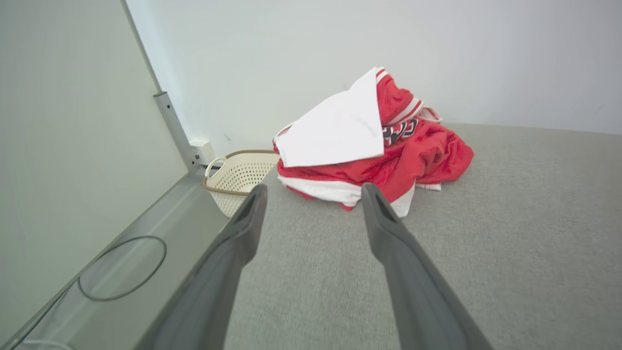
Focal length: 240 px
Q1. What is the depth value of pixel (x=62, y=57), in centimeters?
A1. 49.4 cm

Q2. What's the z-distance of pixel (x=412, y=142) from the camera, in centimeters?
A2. 23.7 cm

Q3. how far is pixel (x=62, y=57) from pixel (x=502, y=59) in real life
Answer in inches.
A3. 37.1 in

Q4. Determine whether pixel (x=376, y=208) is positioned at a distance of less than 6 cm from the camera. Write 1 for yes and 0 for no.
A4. 0

